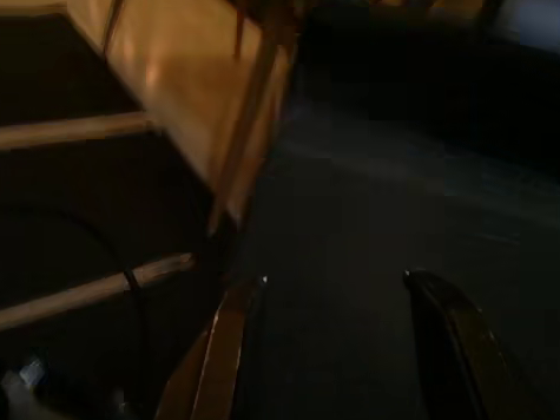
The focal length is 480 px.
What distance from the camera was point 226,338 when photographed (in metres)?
0.08

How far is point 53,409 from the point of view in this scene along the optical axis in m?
0.37

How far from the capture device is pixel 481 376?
2.84 inches

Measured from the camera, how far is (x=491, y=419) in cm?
6.6

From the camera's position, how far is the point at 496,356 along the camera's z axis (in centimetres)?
7.6

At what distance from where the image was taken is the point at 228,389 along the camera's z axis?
72mm

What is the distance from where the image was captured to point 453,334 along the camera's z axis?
80 millimetres
